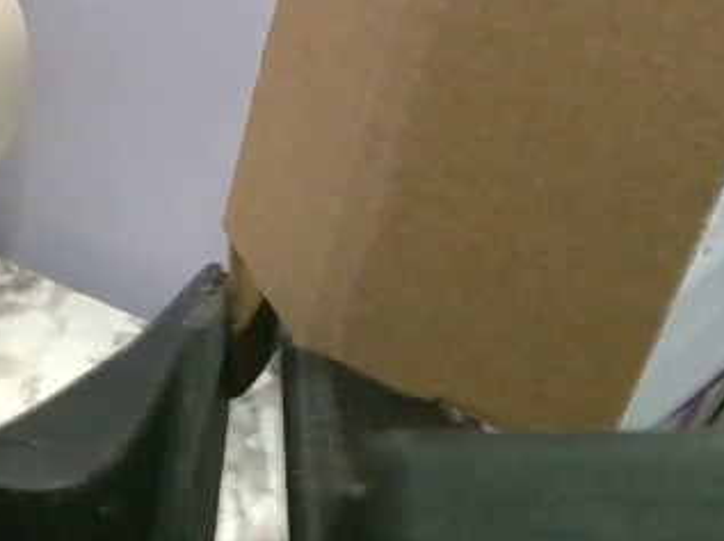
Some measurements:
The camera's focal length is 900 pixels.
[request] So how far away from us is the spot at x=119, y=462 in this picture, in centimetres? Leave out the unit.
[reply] 7
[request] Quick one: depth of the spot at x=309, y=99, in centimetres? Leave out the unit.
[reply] 11
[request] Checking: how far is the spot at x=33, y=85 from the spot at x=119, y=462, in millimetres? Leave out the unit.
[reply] 708
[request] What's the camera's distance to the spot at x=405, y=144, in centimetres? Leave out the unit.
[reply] 9
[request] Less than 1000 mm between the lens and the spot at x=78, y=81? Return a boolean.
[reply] true
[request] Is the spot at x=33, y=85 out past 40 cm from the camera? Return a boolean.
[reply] true
